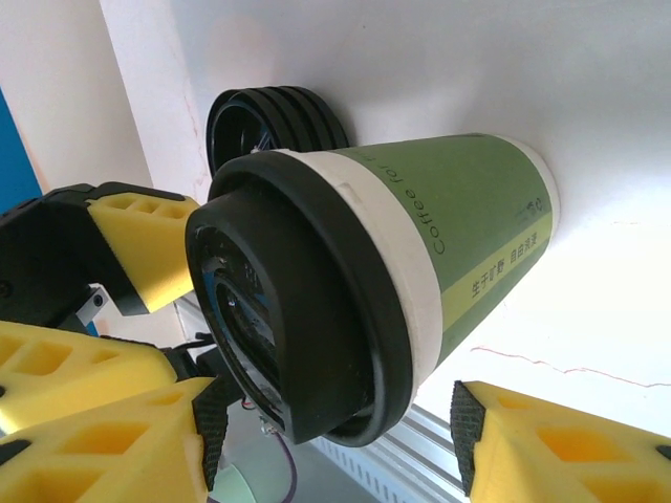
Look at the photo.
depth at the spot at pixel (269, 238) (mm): 91
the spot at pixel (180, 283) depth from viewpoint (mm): 185
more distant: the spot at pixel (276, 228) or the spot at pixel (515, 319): spot at pixel (515, 319)
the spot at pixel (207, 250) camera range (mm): 118
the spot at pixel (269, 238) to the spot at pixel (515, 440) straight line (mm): 60
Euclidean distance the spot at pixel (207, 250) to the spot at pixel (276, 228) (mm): 34
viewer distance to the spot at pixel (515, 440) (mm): 65
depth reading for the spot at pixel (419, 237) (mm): 100
